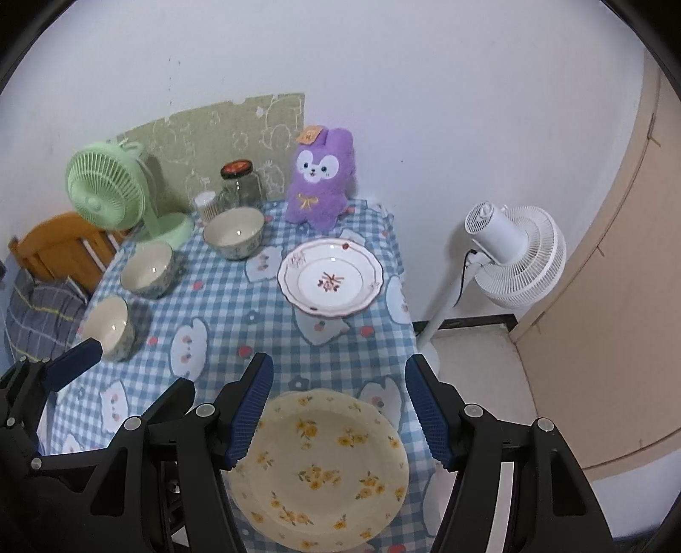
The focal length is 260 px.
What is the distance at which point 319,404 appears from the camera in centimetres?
29.6

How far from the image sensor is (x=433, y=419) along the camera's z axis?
80 mm

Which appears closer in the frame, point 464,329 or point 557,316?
point 557,316

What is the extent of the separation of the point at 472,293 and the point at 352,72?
94.3 centimetres

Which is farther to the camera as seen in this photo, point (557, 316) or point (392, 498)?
point (557, 316)

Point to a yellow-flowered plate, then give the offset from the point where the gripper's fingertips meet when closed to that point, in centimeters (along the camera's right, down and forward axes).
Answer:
[319,463], offset (-2.4, 17.2, 13.9)

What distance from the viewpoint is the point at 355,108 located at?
0.454 metres

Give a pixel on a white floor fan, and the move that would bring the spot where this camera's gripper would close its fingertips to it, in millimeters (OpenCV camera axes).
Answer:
(515,251), offset (424, -134, 393)

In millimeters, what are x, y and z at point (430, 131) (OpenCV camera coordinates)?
(211, -370, 494)

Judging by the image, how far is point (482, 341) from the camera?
3.930 feet

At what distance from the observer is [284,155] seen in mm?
531

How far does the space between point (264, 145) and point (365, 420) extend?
566 millimetres

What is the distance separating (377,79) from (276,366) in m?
0.570

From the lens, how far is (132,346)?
0.366m

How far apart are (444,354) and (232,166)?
3.775 feet

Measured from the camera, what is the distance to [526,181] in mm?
581

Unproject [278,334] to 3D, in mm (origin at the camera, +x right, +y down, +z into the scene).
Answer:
(-95, 67, 399)

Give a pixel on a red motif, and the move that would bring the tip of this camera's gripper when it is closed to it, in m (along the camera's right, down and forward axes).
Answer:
(330, 279), offset (-0.017, -0.059, 0.337)

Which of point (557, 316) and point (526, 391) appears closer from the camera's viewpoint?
point (557, 316)

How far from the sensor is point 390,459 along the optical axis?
25.1cm
